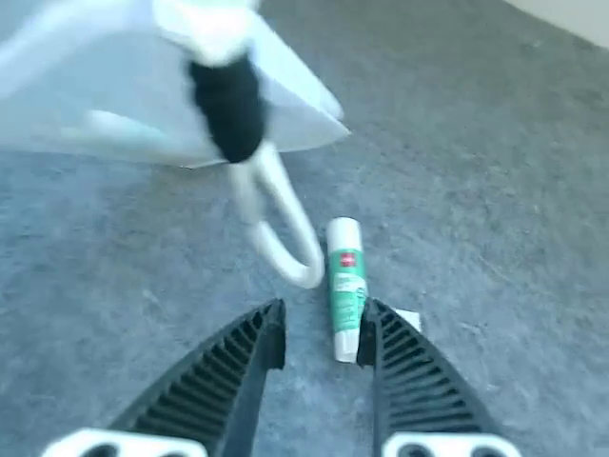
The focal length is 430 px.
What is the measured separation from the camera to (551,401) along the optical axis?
0.700 feet

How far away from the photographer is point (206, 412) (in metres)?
0.083

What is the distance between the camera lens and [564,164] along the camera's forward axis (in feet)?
0.954

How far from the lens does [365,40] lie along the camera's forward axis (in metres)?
0.367

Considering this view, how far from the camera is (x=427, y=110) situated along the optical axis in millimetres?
321

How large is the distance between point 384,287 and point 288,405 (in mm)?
83

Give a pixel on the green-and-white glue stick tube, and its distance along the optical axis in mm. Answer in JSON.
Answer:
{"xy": [344, 282], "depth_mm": 235}

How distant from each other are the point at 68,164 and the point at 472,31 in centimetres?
33.7

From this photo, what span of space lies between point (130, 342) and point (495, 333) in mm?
199

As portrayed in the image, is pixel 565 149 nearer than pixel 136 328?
No

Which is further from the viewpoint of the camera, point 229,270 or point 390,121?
point 390,121

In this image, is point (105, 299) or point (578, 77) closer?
point (105, 299)

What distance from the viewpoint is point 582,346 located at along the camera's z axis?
0.745 ft

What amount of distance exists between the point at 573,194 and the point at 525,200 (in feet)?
0.103

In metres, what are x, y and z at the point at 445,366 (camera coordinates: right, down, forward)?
(0.029, 0.031, 0.096)

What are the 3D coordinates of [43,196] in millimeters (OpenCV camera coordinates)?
(-185, -22, 292)

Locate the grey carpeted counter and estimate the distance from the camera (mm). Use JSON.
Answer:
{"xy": [495, 190], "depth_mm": 281}

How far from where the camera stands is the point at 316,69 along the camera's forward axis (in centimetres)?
35.0

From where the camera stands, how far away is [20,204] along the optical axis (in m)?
0.289
